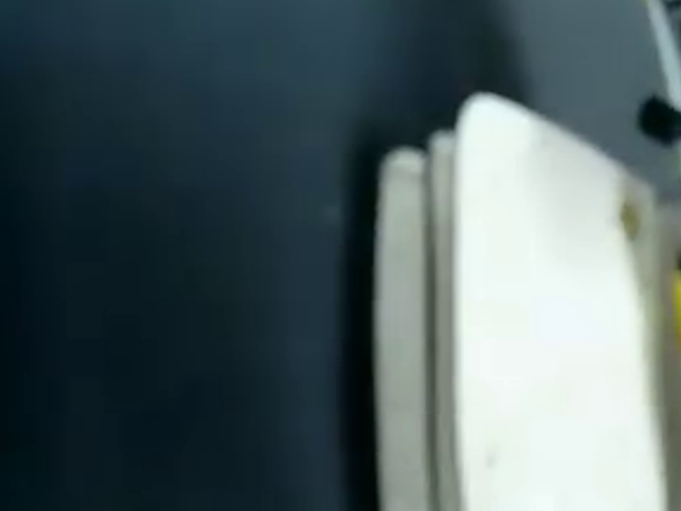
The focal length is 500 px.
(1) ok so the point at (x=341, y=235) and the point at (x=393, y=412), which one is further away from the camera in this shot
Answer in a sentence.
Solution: Comparing the point at (x=341, y=235) with the point at (x=393, y=412), the object at greater depth is the point at (x=341, y=235).
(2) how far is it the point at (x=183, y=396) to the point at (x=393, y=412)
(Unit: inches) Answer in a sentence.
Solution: As the crow flies, the point at (x=183, y=396) to the point at (x=393, y=412) is 2.8 inches.
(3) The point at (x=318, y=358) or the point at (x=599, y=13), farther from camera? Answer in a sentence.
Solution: Between the point at (x=318, y=358) and the point at (x=599, y=13), the greater distance from the camera belongs to the point at (x=599, y=13).
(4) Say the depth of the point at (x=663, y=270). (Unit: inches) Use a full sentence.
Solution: The distance between the camera and the point at (x=663, y=270) comes out to 8.5 inches.
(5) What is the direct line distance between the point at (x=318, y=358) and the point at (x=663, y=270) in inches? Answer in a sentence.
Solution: The real-world distance between the point at (x=318, y=358) and the point at (x=663, y=270) is approximately 6.9 inches.
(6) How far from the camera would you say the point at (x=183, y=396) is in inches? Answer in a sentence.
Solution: The camera sees the point at (x=183, y=396) at a depth of 5.8 inches.
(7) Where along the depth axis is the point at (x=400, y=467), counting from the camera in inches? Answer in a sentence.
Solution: The point at (x=400, y=467) appears at a camera distance of 6.2 inches.
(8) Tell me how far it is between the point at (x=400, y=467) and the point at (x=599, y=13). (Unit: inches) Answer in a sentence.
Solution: Going straight from the point at (x=400, y=467) to the point at (x=599, y=13) covers 17.9 inches.
